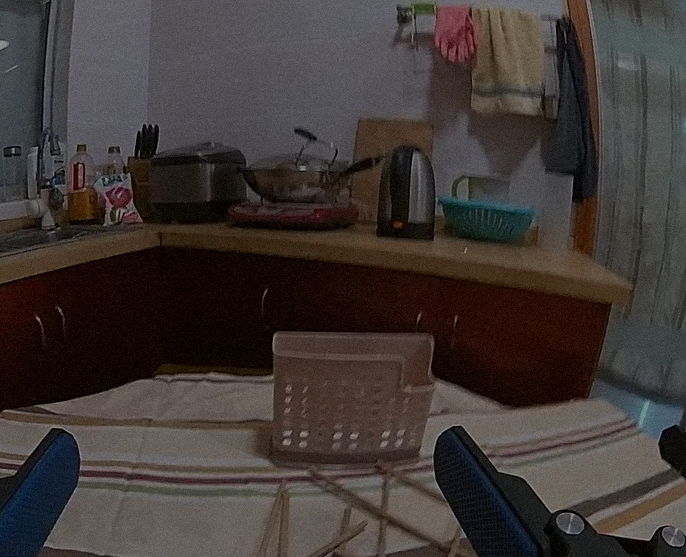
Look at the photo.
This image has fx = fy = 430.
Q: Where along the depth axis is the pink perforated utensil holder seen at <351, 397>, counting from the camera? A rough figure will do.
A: roughly 45 centimeters
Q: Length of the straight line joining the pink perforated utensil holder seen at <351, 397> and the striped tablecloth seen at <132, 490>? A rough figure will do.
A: roughly 26 centimeters
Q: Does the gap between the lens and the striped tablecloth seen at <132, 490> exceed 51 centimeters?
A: no
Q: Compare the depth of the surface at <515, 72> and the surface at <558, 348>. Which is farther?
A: the surface at <515, 72>
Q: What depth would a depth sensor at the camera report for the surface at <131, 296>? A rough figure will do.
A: roughly 99 centimeters
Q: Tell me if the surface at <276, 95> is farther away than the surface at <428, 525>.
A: yes
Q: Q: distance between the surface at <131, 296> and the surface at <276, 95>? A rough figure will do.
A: roughly 94 centimeters
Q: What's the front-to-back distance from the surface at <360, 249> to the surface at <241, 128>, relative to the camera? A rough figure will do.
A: roughly 66 centimeters
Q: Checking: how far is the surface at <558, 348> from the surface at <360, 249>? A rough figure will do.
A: roughly 47 centimeters
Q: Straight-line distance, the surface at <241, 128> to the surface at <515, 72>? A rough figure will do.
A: roughly 101 centimeters
